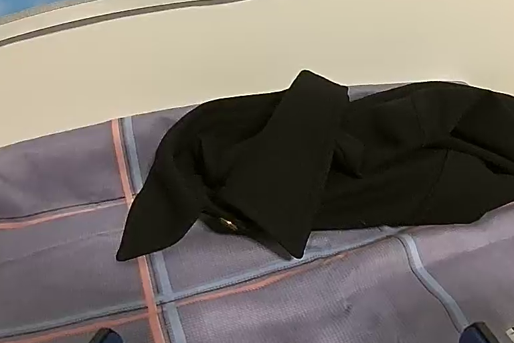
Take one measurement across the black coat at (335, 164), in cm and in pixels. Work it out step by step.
Physical size ≈ 12.7 cm
Endpoints: (320, 77), (346, 228)
Size in pixels = √((346 - 320)² + (228 - 77)²) = 153 px
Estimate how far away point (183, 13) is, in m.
0.364
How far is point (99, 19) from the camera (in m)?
0.338
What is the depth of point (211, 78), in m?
0.416
